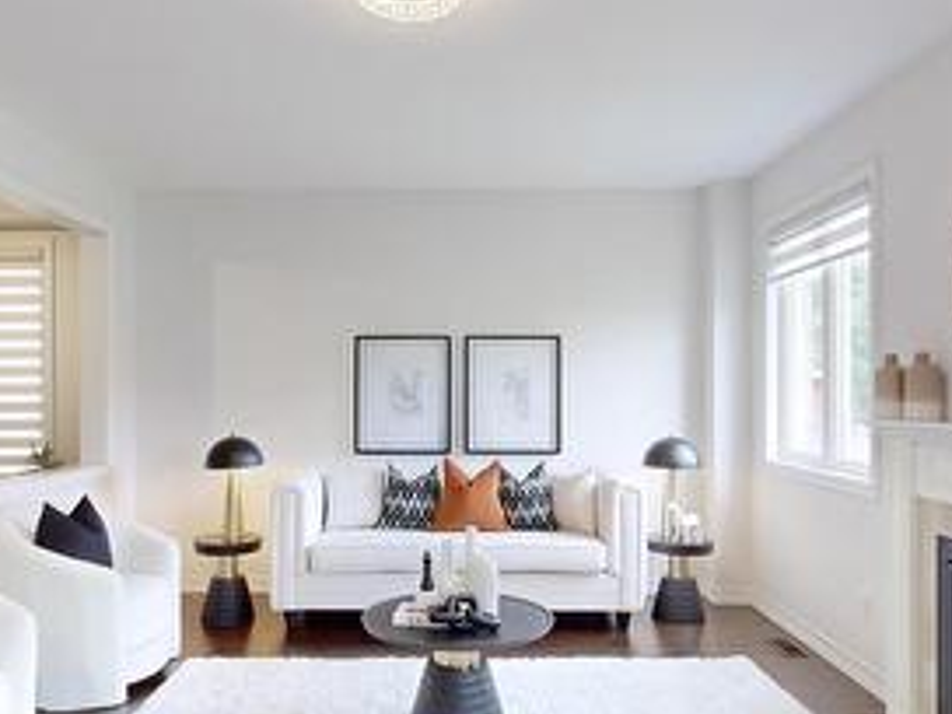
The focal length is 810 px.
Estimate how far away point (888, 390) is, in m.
3.246
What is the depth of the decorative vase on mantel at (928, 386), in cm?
307.7
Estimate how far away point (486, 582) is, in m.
3.174
